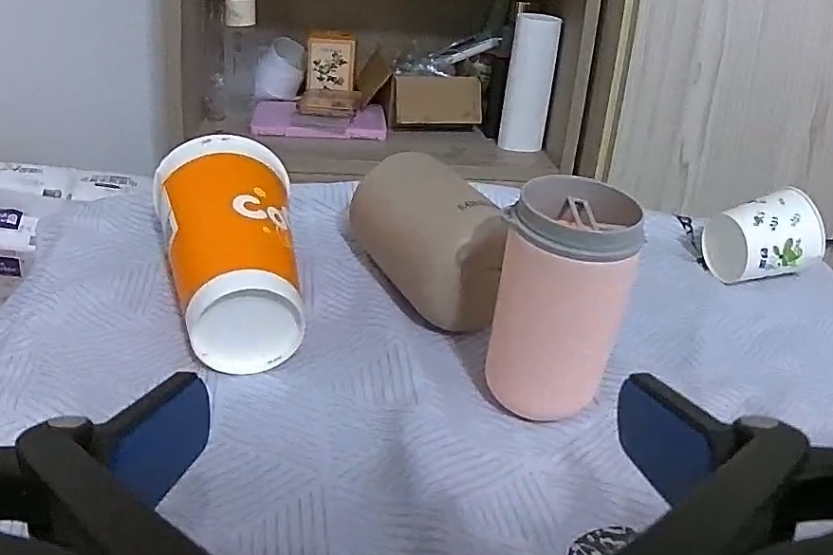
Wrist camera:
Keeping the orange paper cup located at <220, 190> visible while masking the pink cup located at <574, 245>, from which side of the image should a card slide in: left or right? right
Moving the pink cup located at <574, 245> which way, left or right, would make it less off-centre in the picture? left
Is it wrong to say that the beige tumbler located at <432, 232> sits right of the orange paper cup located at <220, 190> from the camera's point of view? no
